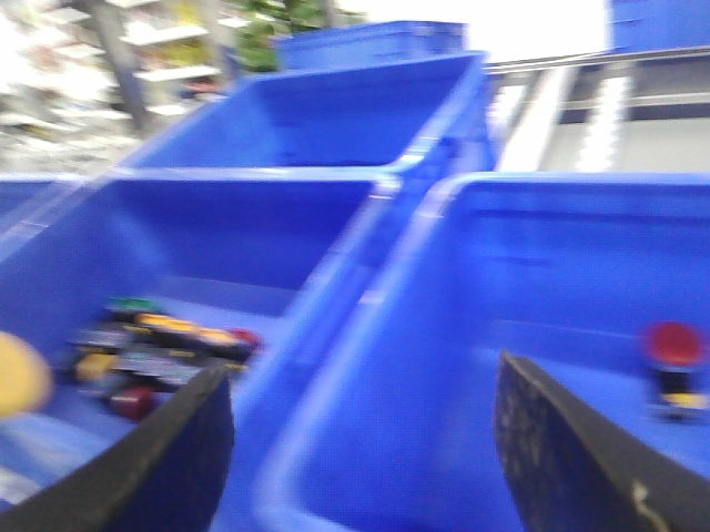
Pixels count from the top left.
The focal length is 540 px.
**Distance from the jaw tips to the blue crate at column 553, row 268 along the approach axis (mm)? Reply in plain English.**
The fingertips would draw even with the blue crate at column 553, row 268 after a forward move of 330 millimetres.

**Left or right: where is the blue crate at column 553, row 268 relative to the jaws? Reply in plain English.**
To reach the blue crate at column 553, row 268, the hand has to go right.

